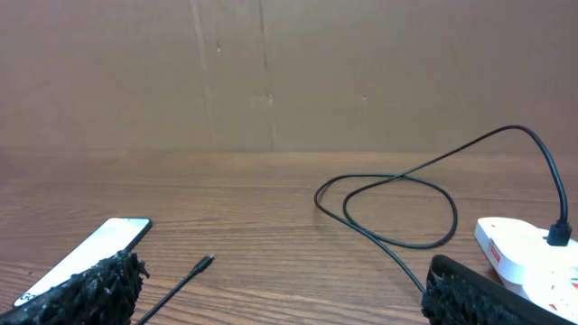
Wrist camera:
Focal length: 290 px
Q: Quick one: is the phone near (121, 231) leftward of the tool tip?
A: Yes.
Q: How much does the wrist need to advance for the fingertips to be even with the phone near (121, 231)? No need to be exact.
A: ~26 cm.
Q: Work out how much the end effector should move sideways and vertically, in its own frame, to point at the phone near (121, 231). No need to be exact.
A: Left by 24 cm and down by 19 cm.
